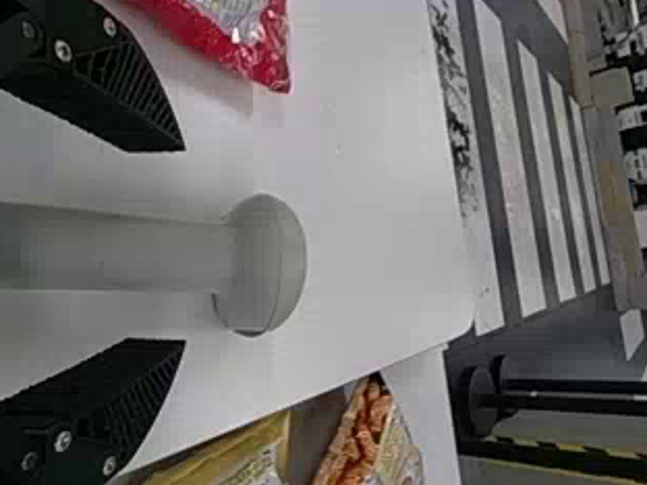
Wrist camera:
What is the distance between the camera and the scanner at 266,266?
Answer: 0.210 m
Pixel 83,133 to pixel 189,303, how far?
Answer: 0.100 m
What is the distance between pixel 513,467 and the scanner at 266,266, measured point to point?
Answer: 2.256 m
From where this photo was taken, how far away is pixel 324,255?
Answer: 0.334 m
Which lies at a shorter distance from the camera: pixel 189,303 or pixel 27,154?
Answer: Pixel 27,154
What's the straight distance from pixel 498,110 over to pixel 324,255?
Answer: 3.146 m
